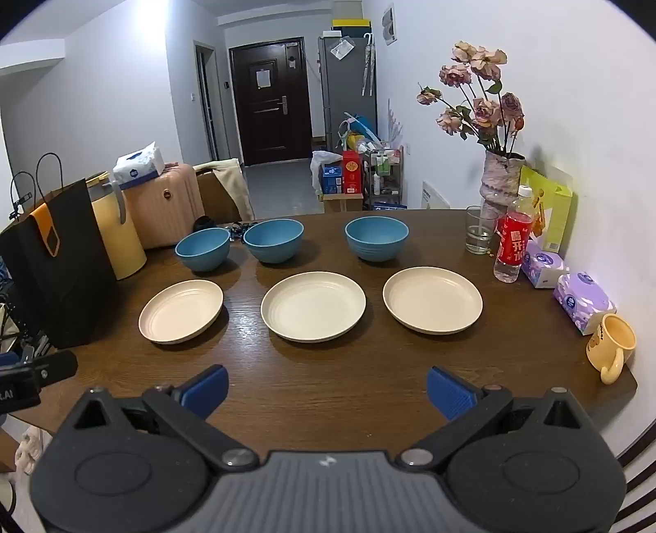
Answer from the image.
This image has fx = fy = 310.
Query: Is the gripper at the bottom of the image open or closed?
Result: It is open.
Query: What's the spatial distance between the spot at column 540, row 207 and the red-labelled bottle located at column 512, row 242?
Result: 16.4 cm
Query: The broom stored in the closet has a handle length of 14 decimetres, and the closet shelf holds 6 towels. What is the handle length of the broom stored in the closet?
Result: The handle length of the broom is 14 decimetres.
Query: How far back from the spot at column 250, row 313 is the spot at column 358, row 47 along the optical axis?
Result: 179.4 cm
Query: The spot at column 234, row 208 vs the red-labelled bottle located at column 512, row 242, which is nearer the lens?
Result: The red-labelled bottle located at column 512, row 242
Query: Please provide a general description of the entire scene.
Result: The photograph shows a brown table in a white-walled room, set with blue bowls and cream plates. Flowers in a vase, a bottle, tissue packs and a mug stand along the right side, while a black bag and a yellow jug are on the left. A dark door and a grey refrigerator are visible in the background.
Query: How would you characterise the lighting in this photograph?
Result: The room is brightly and fairly evenly lit, with soft reflections on the tabletop.
